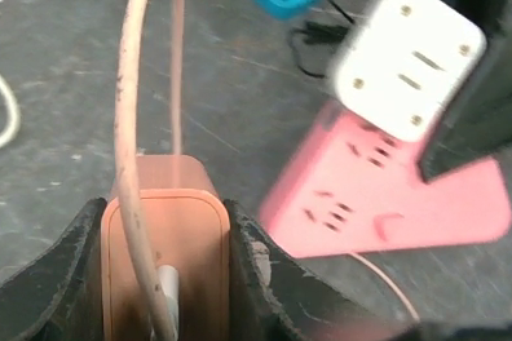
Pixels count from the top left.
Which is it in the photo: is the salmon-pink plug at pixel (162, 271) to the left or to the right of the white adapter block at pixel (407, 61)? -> left
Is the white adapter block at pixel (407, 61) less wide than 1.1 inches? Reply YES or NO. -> NO
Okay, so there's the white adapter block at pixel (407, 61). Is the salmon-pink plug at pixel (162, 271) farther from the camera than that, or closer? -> closer
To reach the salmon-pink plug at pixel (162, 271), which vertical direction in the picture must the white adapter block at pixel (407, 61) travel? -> down
